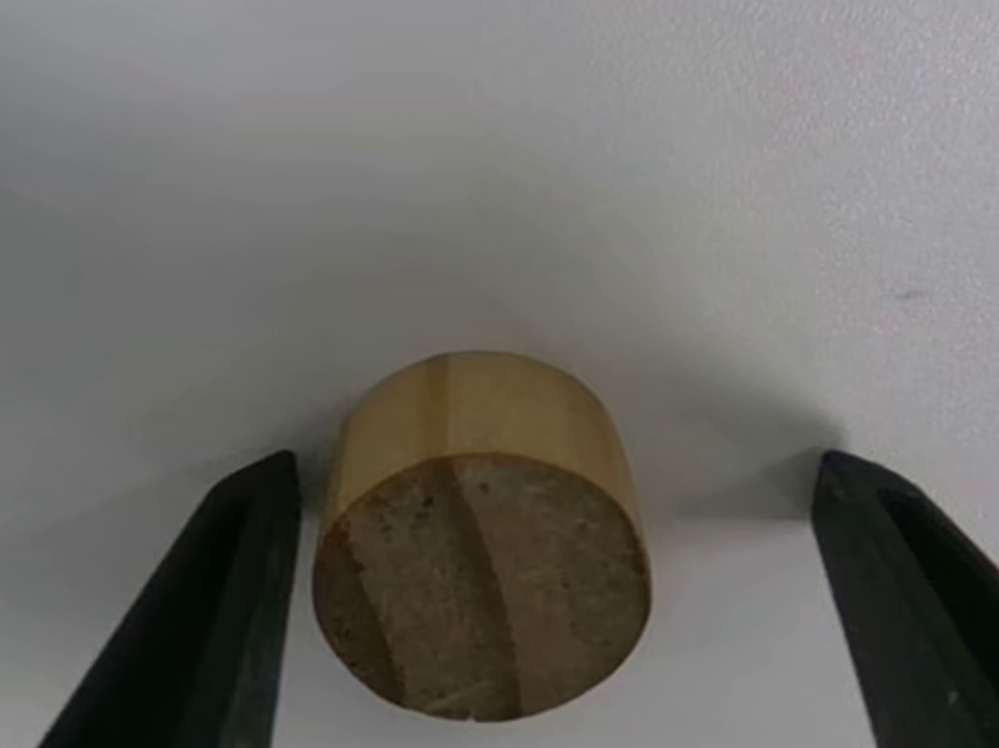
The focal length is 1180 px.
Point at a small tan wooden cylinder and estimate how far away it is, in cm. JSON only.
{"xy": [478, 561], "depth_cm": 10.8}
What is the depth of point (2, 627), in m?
0.139
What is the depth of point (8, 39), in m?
0.104
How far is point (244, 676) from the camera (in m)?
0.100
